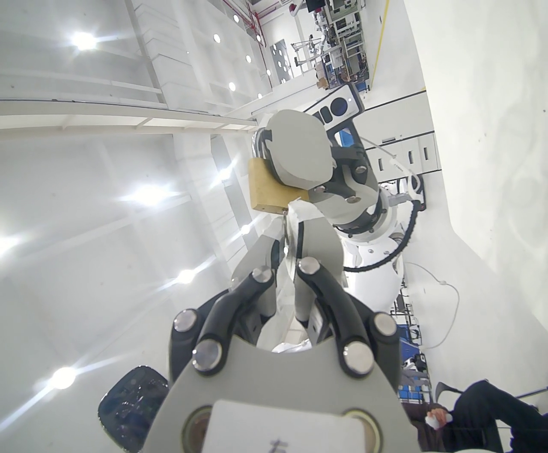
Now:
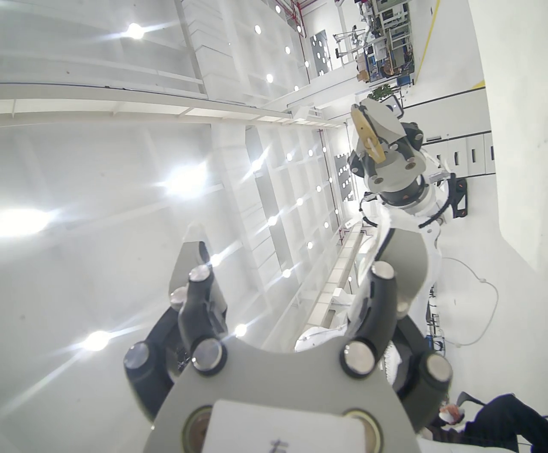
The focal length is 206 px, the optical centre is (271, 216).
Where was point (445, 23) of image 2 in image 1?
[393, 31]
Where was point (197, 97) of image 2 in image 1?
[156, 106]
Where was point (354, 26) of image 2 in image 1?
[311, 36]
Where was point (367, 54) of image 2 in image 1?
[325, 62]
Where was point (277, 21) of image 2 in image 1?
[236, 30]
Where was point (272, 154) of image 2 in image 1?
[240, 162]
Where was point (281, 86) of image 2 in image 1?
[245, 94]
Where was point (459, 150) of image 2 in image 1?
[412, 149]
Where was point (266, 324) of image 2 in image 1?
hidden
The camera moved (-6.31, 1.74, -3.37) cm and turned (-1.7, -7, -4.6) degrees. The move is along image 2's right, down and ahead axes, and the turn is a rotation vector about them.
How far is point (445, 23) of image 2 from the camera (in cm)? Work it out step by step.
Same point in image 1: (393, 31)
Lens distortion: too large to triangulate
Estimated depth ~ 240.0 cm
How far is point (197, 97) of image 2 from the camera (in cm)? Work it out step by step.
Same point in image 1: (156, 106)
Lens distortion: small
Corrected for the turn = (156, 106) rotated by (1.7, 7, 4.6) degrees = (194, 97)
Parallax in x = 194 - 197 = -3 px, too small to triangulate
Estimated depth ~ 375.9 cm
